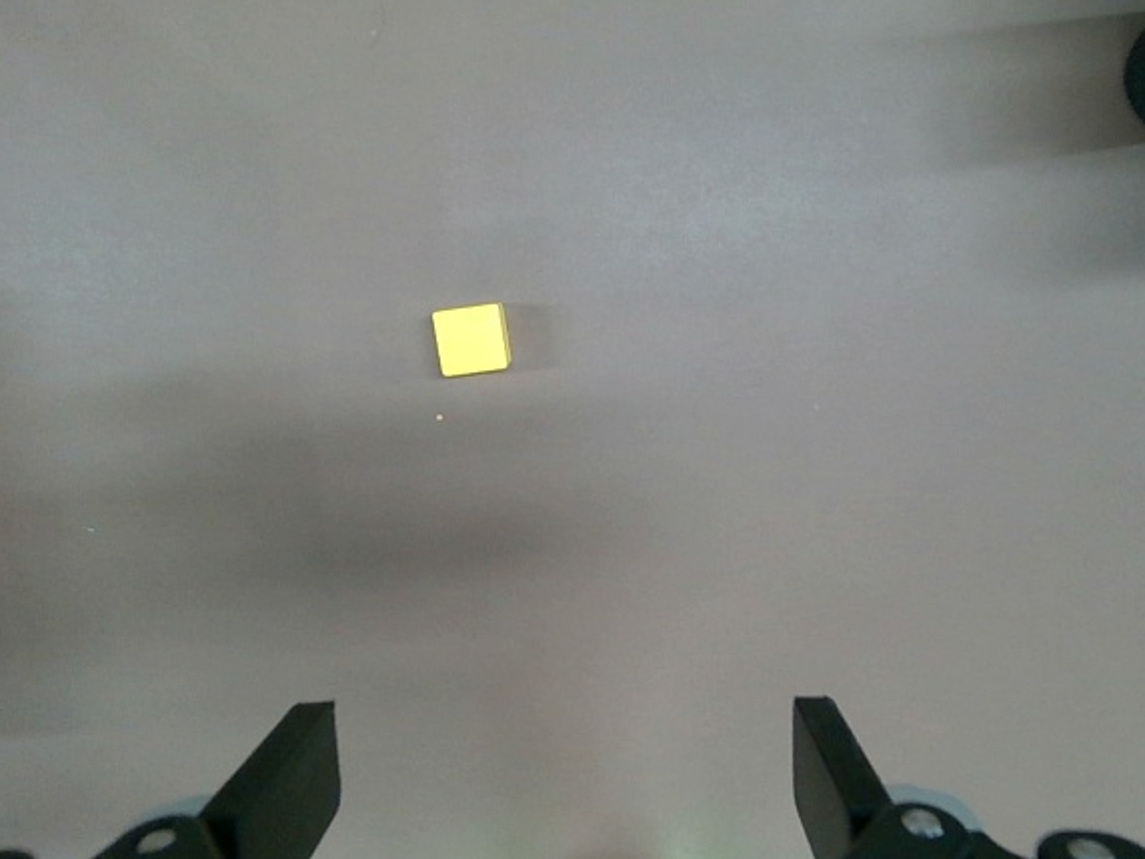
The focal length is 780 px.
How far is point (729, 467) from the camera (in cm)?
65.4
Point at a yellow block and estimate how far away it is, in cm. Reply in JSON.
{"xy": [473, 339], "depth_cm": 58.0}
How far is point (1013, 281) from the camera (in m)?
0.629
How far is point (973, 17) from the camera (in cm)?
59.2
